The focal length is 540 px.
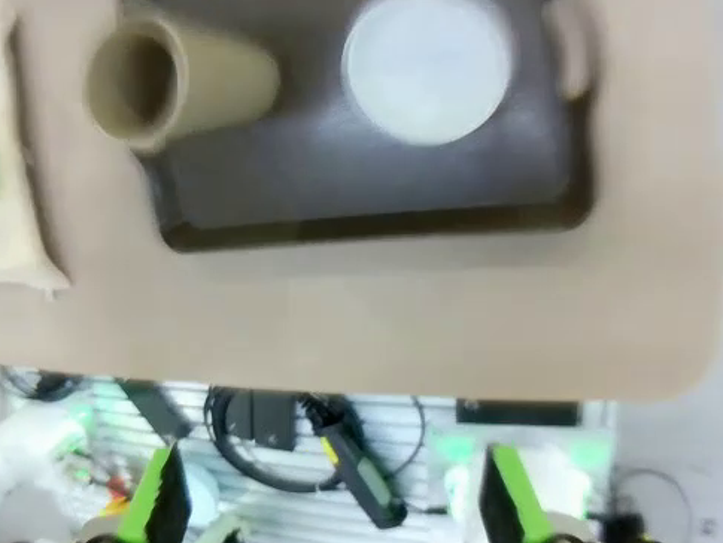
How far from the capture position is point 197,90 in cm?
30.8

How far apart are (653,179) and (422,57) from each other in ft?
0.682

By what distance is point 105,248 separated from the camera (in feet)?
1.816

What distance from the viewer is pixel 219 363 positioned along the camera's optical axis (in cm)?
55.5

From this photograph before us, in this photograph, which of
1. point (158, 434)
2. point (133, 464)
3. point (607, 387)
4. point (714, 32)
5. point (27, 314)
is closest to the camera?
point (714, 32)

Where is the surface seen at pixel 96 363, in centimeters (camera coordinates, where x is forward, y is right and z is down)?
(61.2, -33.0, 11.2)

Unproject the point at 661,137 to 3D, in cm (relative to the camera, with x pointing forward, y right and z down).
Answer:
(37.9, 24.0, -10.9)

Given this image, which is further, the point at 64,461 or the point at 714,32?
the point at 64,461

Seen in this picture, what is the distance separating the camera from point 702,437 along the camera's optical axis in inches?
41.83

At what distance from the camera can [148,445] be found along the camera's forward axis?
83.3 centimetres

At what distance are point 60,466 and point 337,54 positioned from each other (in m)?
0.825

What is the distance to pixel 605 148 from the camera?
1.295 ft

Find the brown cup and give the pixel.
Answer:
[179,81]

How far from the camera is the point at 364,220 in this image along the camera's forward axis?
1.505 ft

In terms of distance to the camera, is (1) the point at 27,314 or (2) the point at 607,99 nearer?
(2) the point at 607,99

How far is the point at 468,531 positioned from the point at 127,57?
1.848ft

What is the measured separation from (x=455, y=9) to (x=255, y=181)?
0.231 metres

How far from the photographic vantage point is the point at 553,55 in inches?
15.06
